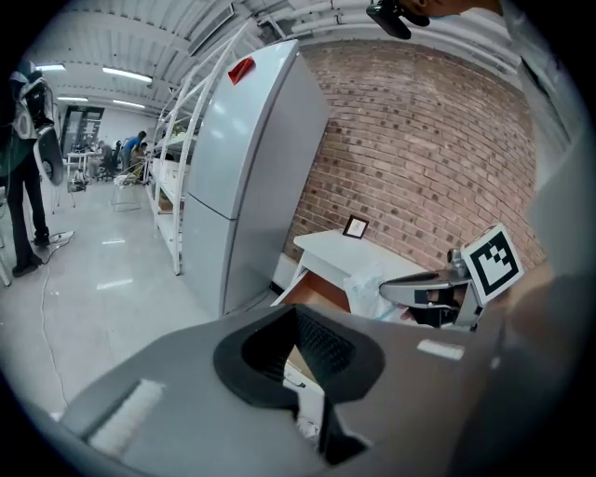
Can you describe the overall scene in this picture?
A wide-angle view shows a large indoor workspace with a shiny pale floor, shelving, and a few people in the background. A tall fridge and a small piece of white furniture stand near the wall on the right. Parts of the gripper holding the camera fill the bottom of the view.
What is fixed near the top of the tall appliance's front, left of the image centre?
A red item
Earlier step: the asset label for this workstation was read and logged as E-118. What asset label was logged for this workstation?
E-118
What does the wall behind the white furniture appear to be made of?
Brick
Compute the depth difference, the tall grey fridge @ column 250, row 168 minus the spot at column 378, row 266. Answer in millimeters.
293 mm.
